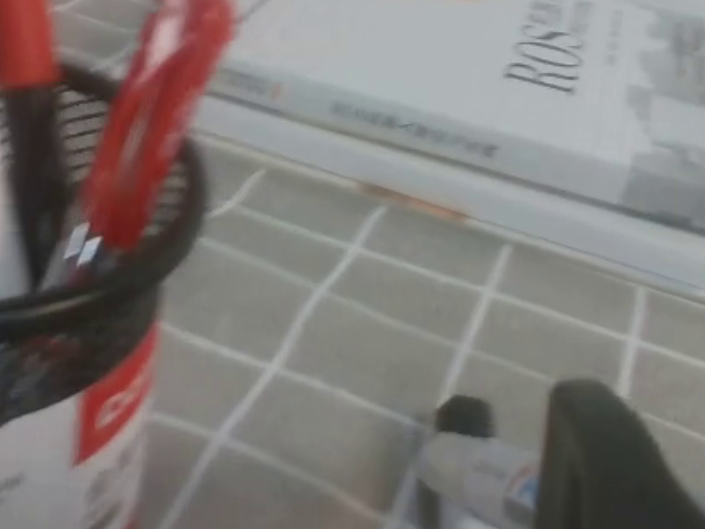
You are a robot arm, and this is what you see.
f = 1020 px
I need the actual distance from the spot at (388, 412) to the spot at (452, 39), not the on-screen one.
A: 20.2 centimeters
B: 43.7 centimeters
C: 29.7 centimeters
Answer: A
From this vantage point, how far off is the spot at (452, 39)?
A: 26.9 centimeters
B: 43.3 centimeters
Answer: B
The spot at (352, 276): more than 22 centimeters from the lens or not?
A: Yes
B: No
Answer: A
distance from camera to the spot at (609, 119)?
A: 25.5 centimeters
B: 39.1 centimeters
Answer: B
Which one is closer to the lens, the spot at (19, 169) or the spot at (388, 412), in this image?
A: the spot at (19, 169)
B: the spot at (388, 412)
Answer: A
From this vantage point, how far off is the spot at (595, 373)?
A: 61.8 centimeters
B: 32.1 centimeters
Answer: B
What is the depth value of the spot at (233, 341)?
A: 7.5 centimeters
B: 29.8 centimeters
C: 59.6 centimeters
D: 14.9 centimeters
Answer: B
